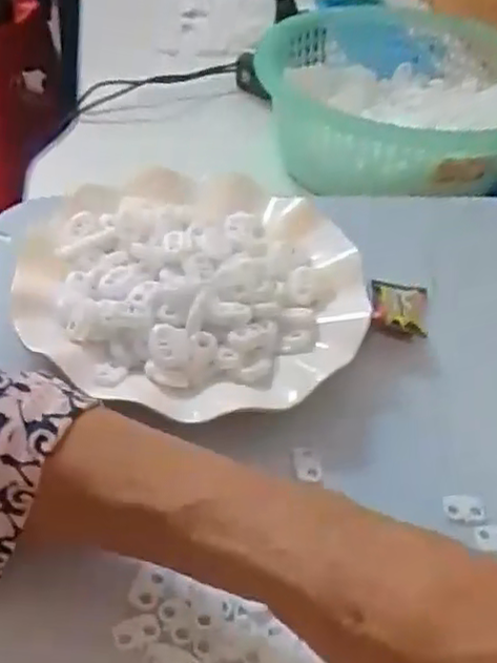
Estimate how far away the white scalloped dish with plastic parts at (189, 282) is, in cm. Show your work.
Edge pixels: (10, 291), (368, 293)
Physical size ≈ 19.4 cm
Apparent size = sqrt((368 - 10)^2 + (293 - 291)^2) = 358 px
Focal length ≈ 730 px
Distance from the camera = focal length * physical size / apparent size = 730 * 19.4 / 358 = 39.6 cm
